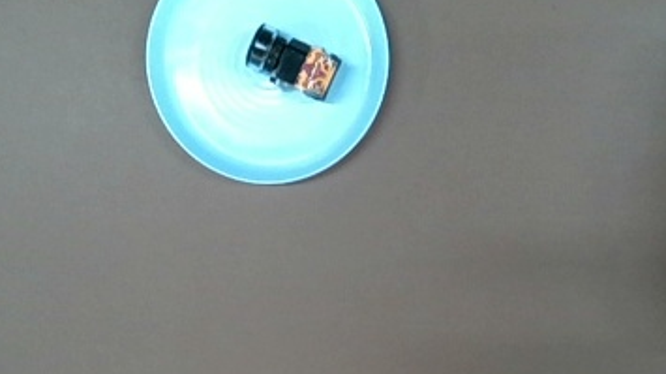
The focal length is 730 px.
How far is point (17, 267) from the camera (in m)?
0.602
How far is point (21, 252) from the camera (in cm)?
60.0
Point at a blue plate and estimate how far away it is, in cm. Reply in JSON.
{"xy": [248, 128], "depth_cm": 57.2}
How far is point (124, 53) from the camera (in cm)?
57.0
